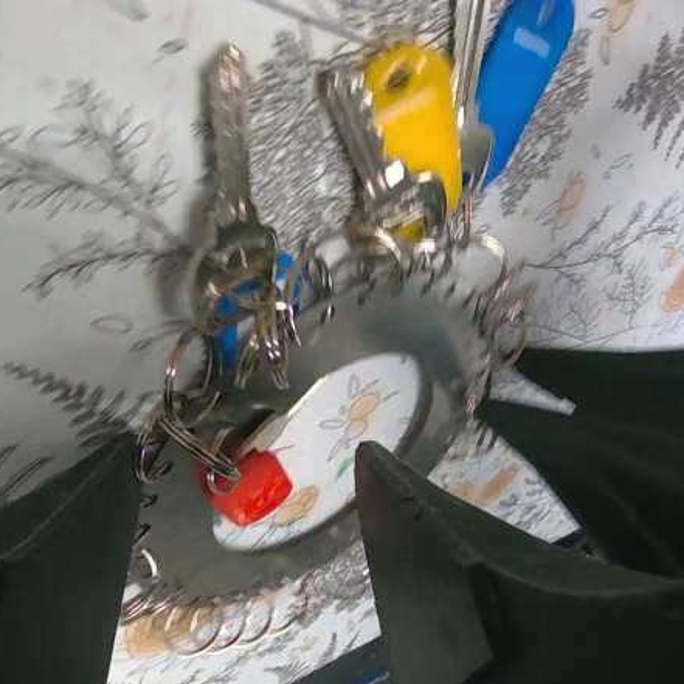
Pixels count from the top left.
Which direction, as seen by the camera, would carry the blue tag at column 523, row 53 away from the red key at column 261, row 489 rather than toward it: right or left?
Right.
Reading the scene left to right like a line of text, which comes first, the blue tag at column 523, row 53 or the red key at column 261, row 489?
The red key.
